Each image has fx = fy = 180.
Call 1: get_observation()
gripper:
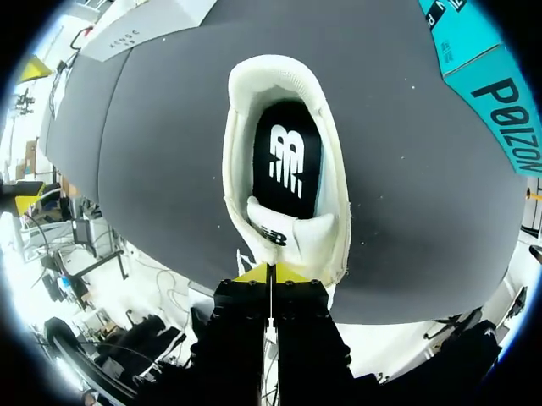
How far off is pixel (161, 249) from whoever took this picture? I'd say 23.9cm.
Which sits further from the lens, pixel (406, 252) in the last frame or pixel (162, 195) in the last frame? I think pixel (162, 195) in the last frame.
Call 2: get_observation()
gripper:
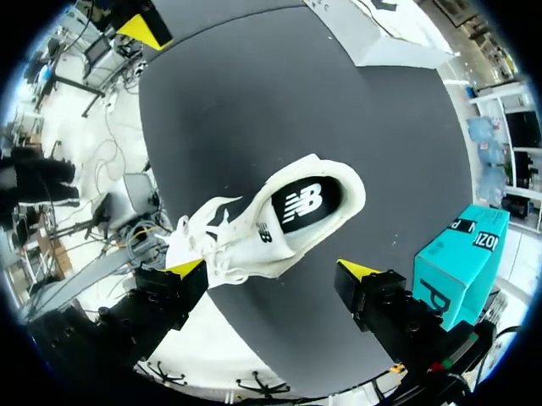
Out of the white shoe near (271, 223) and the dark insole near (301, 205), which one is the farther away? The dark insole, it's more distant.
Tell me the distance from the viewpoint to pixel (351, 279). The depth is 8.3cm.
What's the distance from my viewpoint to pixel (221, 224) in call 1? It's about 21.2cm away.
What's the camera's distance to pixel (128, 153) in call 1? Pixel (128, 153) in call 1 sits about 22.1cm away.
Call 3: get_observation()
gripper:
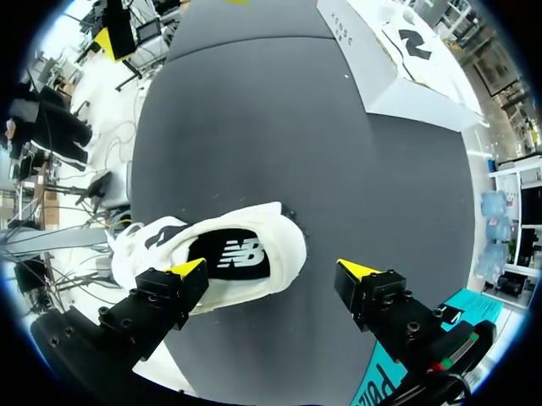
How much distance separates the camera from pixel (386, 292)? 6.1cm or so.
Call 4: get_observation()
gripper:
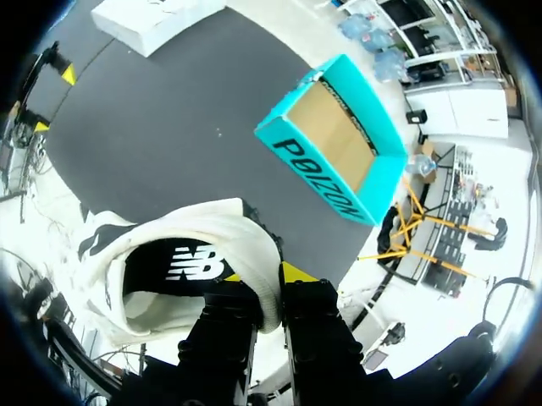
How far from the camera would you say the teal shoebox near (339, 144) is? Its depth is about 52.3cm.
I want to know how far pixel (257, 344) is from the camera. That's 152.4cm.
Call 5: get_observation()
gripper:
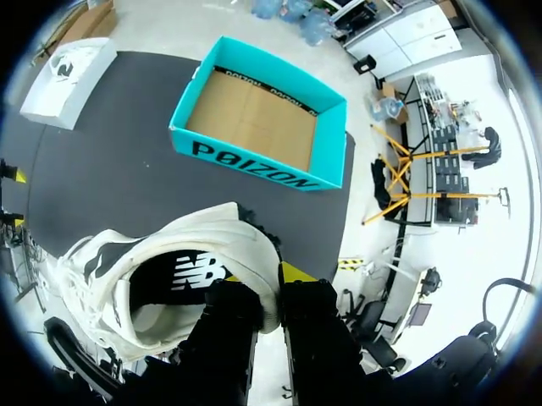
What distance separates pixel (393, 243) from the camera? Roughly 230.4cm.
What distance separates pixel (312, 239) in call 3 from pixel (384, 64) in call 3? My estimate is 25.1cm.
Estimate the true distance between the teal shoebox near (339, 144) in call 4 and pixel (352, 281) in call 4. It's about 206.3cm.
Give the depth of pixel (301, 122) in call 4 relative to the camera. About 45.9cm.
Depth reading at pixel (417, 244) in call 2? 27.1cm or so.
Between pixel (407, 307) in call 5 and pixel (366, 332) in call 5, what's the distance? 66.5cm
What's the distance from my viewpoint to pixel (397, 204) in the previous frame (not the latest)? Approximately 205.4cm.
